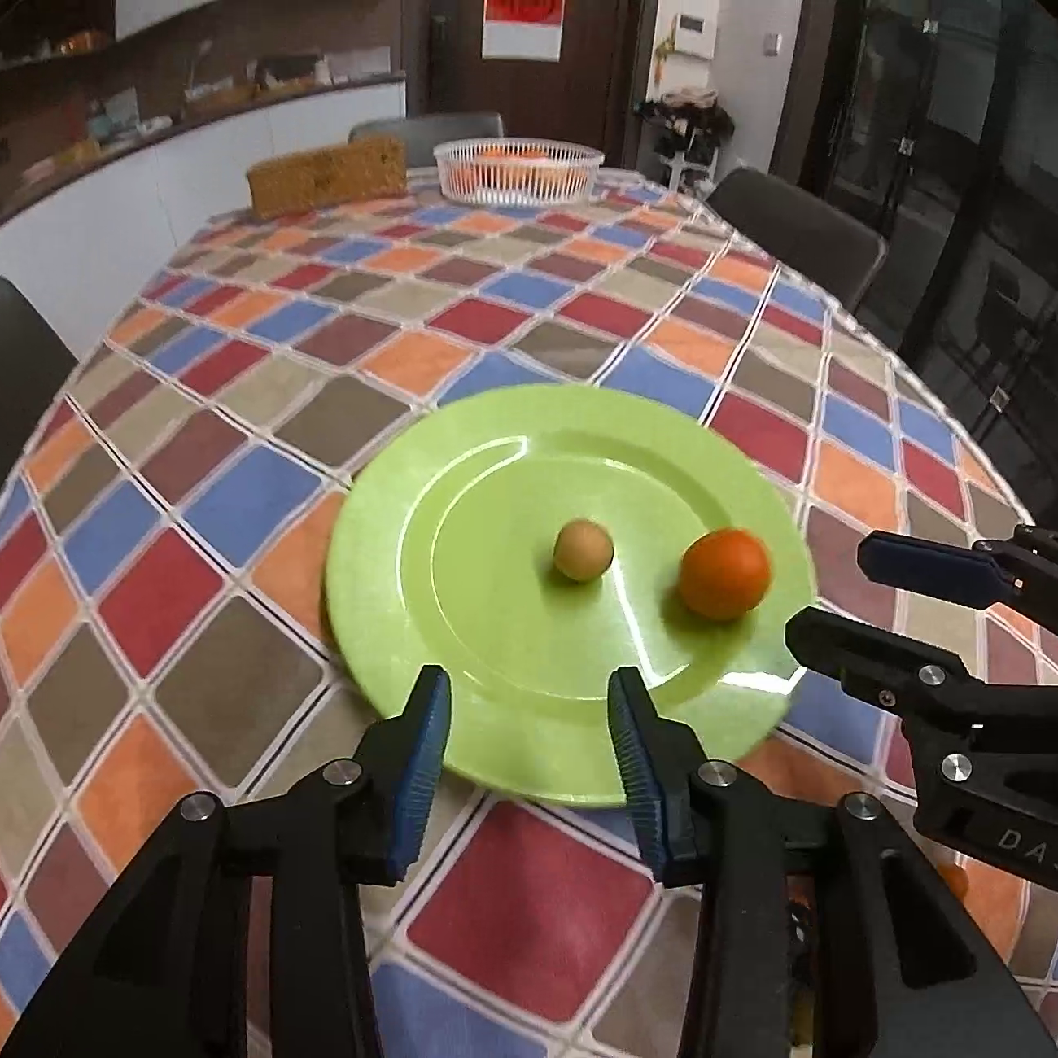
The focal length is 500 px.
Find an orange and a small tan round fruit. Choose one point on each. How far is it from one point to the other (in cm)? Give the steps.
Orange: pixel (724, 574), depth ≈ 18.9 cm
Small tan round fruit: pixel (582, 552), depth ≈ 20.6 cm
Gap in the image plane ≈ 5.7 cm
Depth gap = 20.6 − 18.9 = 1.7 cm
Distance = √(gap in the image plane² + depth gap²) = √(5.7² + 1.7²) = 5.9 cm
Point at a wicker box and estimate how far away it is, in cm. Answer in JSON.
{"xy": [328, 176], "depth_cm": 56.4}
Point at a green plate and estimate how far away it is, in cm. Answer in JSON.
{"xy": [503, 652], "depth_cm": 19.9}
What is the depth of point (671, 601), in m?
0.22
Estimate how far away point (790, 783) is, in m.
0.17
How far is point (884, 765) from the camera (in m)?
0.17
